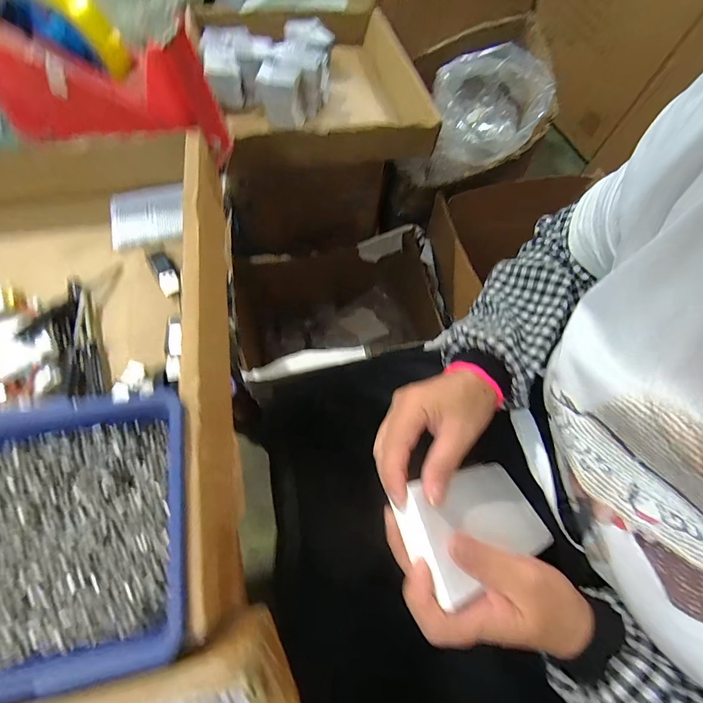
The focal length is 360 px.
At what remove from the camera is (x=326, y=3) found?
997 millimetres

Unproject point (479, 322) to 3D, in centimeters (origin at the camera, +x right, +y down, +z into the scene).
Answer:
(11.7, -2.7, 33.0)

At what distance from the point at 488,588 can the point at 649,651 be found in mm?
98

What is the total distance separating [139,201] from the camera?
317 millimetres

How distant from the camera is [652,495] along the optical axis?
7.82 inches

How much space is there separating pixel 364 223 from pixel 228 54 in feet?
1.252

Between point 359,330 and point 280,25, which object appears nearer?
point 280,25

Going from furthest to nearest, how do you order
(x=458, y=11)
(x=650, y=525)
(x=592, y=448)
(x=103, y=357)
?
(x=458, y=11), (x=103, y=357), (x=592, y=448), (x=650, y=525)

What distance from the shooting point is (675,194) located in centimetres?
19.6

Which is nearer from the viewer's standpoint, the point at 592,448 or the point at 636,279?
the point at 636,279

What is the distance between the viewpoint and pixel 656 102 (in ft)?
3.795

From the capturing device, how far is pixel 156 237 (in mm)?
306

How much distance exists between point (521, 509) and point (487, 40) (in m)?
0.865

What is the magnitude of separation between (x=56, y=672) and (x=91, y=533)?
0.186ft

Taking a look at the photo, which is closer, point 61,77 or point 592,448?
point 592,448

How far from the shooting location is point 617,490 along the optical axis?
21.5 centimetres

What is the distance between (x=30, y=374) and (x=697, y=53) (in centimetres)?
172.9

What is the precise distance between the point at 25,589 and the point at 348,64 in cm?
95.1

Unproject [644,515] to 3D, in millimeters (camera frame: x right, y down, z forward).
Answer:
(164, 92, 202)

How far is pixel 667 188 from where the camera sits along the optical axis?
0.197 meters

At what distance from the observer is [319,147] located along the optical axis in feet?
1.770

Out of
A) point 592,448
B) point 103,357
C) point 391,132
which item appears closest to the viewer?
point 592,448

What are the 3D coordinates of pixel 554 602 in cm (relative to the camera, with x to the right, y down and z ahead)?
(12.3, 15.2, 21.9)
